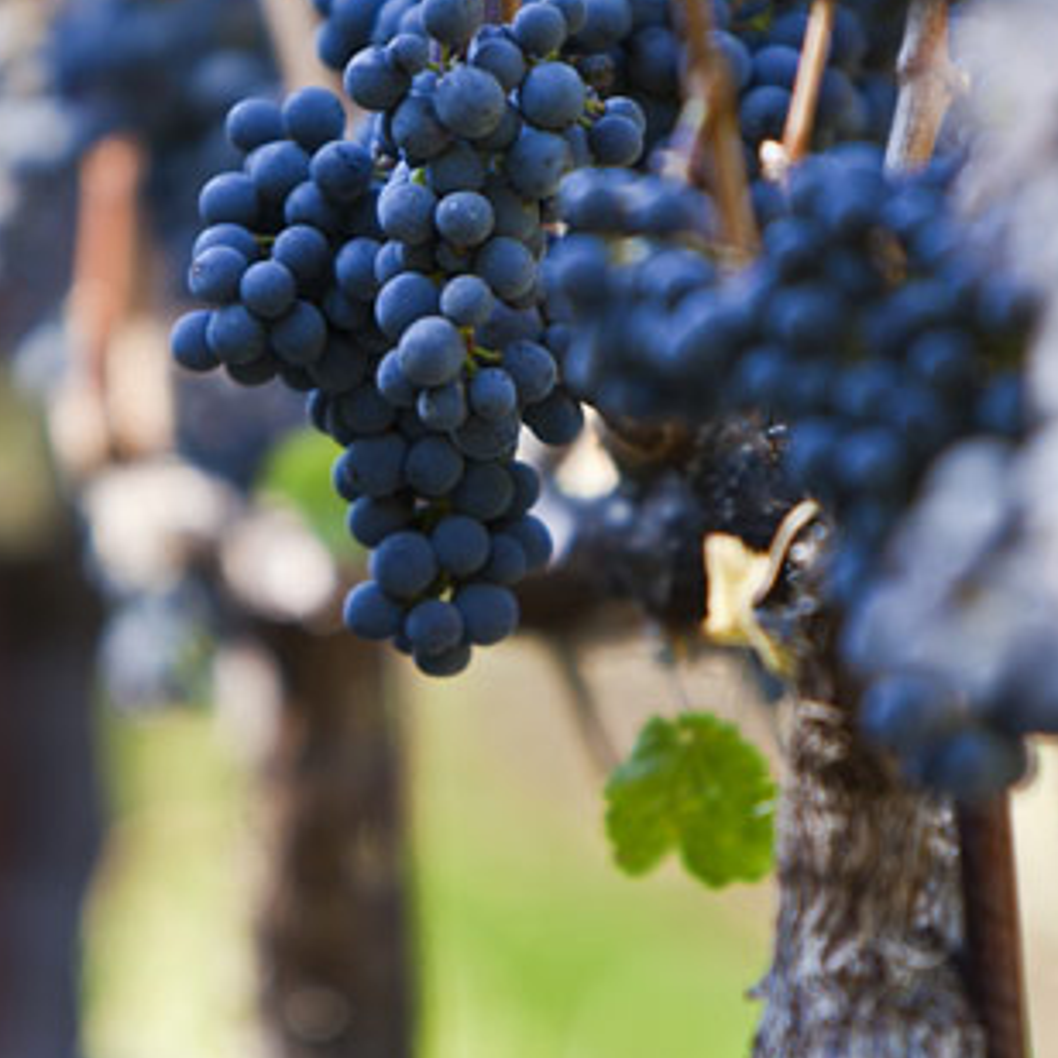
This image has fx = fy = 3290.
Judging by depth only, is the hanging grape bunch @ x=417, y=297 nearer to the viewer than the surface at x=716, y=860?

yes

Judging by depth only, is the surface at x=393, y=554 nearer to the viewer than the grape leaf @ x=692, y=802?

yes

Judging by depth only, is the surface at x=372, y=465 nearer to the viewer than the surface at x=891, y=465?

no

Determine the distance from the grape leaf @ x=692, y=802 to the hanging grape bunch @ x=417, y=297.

0.242 meters

